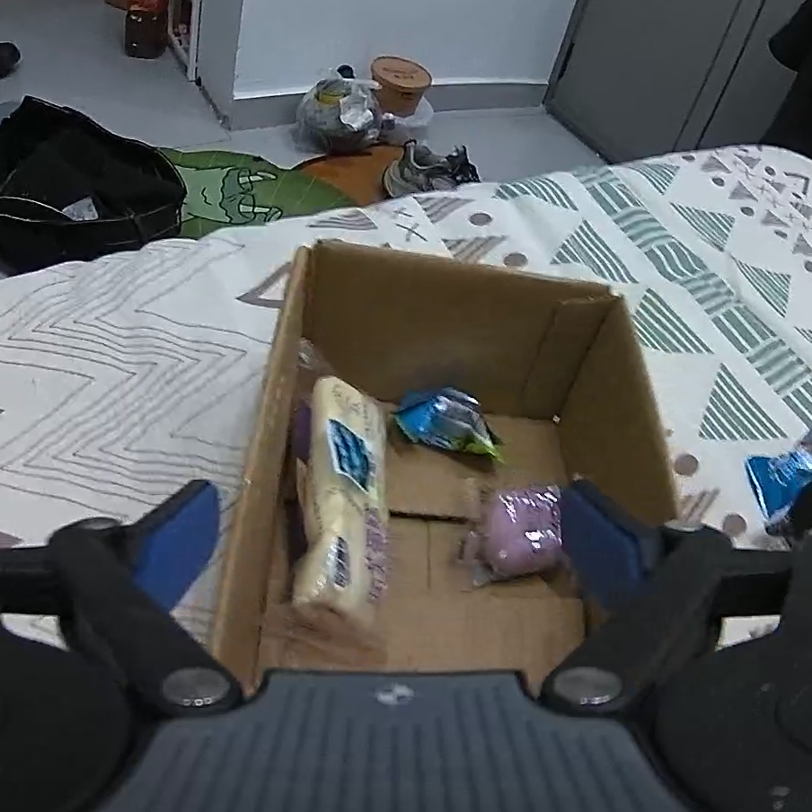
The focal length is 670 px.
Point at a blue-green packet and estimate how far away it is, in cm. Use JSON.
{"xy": [448, 420], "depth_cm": 32.2}
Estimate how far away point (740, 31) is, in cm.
123.3
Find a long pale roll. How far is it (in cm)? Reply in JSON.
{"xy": [339, 497], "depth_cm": 25.9}
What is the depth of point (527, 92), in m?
1.75
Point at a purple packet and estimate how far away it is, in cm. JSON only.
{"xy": [520, 528], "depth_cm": 28.6}
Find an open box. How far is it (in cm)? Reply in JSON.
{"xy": [614, 398], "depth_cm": 29.4}
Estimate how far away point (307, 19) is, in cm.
130.3
